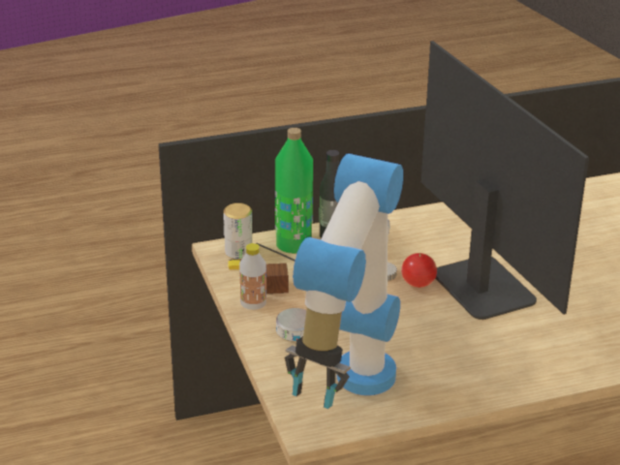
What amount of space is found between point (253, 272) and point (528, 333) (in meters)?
0.623

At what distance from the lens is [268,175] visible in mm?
3430

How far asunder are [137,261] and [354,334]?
2016mm

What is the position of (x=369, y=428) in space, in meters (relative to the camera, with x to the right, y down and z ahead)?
(0.119, 0.391, 2.548)

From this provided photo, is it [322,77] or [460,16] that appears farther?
[460,16]

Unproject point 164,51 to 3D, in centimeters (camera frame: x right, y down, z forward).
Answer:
(-68.3, -84.6, 597.9)

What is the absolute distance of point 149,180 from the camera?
4963mm

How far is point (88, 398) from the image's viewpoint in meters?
3.853

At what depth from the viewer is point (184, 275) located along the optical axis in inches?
138.23

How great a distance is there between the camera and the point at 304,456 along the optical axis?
2493mm

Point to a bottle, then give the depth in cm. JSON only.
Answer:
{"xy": [294, 194], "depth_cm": 299.3}

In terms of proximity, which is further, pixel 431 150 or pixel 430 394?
pixel 431 150

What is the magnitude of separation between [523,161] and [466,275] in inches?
16.17

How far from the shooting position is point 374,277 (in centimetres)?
249.2

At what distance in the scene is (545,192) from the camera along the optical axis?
2.625m

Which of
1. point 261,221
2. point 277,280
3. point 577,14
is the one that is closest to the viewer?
point 277,280

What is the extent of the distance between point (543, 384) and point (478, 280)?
339 millimetres

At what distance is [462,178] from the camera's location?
9.626 ft
